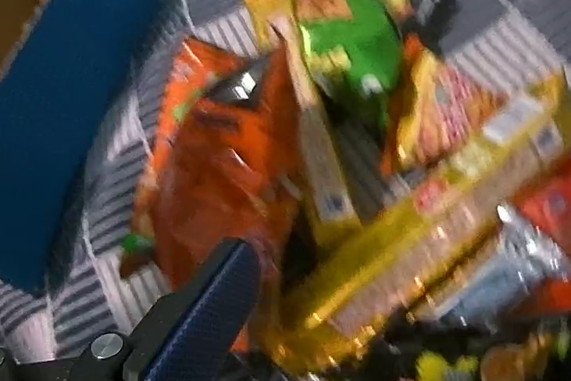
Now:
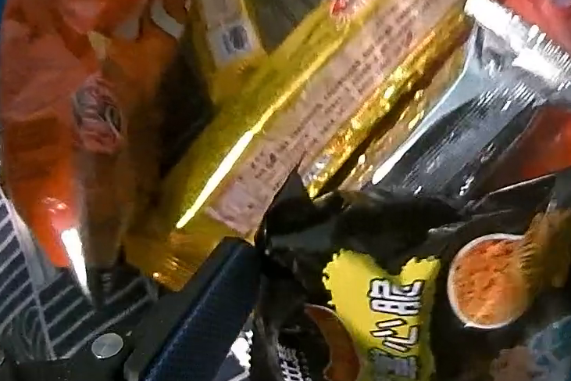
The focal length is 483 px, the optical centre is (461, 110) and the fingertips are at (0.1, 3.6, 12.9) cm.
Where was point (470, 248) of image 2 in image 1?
[493, 353]
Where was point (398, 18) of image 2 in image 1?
[458, 216]
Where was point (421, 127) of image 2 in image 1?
[469, 284]
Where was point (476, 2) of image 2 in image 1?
[505, 211]
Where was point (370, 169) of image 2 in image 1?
[436, 306]
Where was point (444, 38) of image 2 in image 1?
[483, 228]
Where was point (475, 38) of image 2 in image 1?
[503, 233]
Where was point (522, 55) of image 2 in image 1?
[530, 245]
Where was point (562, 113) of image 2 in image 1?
[551, 280]
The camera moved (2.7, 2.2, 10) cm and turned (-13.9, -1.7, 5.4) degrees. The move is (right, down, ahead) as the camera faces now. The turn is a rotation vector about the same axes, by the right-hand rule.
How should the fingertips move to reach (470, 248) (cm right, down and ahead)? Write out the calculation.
Same point in image 1: (493, 353)
Lens distortion: too large to triangulate
Estimated depth ~ 10.5 cm
Right of the camera = (x - centre x) * depth / focal length = (470 - 461) * 10.5 / 483 = 0.2 cm
Down from the camera = (y - centre y) * depth / focal length = (248 - 110) * 10.5 / 483 = 3.0 cm
Offset = (right, down, depth) - fingertips = (0.2, 3.0, 10.5) - (0.1, 3.6, 12.9) = (0.1, -0.6, -2.4) cm
Would closing now pinch that exact spot? maybe
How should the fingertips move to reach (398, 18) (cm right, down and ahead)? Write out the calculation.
Same point in image 1: (458, 216)
Lens distortion: small
Corrected for the turn = (458, 216) rotated by (13.9, 1.7, -5.4) degrees = (477, 96)
Parallax in x = 477 - 398 = 79 px
Pixels from centre = 477 - 461 = 16 px
Depth = (focal length * move right - pixels from centre * move ahead) / parallax = (483 * 2.7 - 16 * 10) / 79 = (1304.1 - 160) / 79 = 1144.1 / 79 = 14.5 cm
Right of the camera = (x - centre x) * depth / focal length = (398 - 461) * 14.5 / 483 = -1.9 cm
Down from the camera = (y - centre y) * depth / focal length = (18 - 110) * 14.5 / 483 = -2.8 cm
Offset = (right, down, depth) - fingertips = (-1.9, -2.8, 14.5) - (0.1, 3.6, 12.9) = (-2.0, -6.4, 1.6) cm
Would closing now pinch that exact spot? no
